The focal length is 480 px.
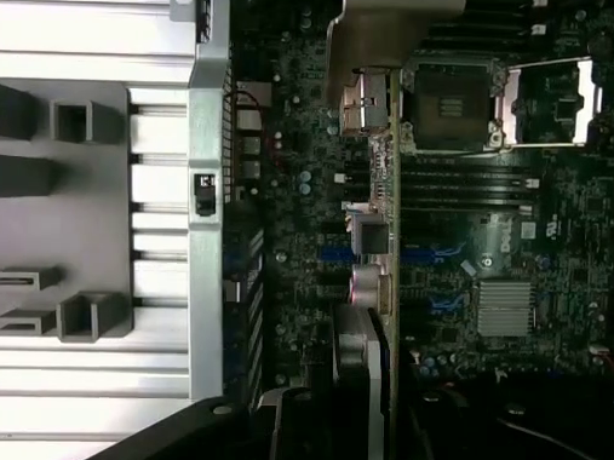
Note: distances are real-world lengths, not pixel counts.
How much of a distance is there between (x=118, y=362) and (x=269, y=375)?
133 millimetres

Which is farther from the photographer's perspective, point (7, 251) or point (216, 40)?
point (7, 251)

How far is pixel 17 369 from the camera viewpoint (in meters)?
0.418

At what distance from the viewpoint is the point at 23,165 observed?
14.06 inches

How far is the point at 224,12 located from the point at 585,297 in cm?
34.8

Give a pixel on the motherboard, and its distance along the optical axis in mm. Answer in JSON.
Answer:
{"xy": [550, 251], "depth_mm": 377}

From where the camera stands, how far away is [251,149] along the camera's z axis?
35.7 centimetres

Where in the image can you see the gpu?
(388,239)

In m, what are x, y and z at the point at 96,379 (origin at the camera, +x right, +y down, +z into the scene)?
(-0.180, 0.128, 0.418)

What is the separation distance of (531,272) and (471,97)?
0.490 feet

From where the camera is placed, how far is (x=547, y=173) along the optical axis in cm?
36.9

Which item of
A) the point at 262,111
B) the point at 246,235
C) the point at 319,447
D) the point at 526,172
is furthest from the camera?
the point at 526,172

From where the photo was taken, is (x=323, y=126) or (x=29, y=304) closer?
(x=323, y=126)

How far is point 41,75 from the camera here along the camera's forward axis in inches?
15.36

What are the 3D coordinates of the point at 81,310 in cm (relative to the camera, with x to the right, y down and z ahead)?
(-17.8, 6.4, 38.7)

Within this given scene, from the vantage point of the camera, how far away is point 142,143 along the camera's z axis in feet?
1.293

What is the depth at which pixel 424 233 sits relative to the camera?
375 mm

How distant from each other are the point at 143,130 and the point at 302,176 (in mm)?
138

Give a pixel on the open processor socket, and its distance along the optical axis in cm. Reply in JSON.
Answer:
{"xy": [453, 104], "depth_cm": 36.4}

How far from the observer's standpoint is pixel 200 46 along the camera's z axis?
0.234 meters
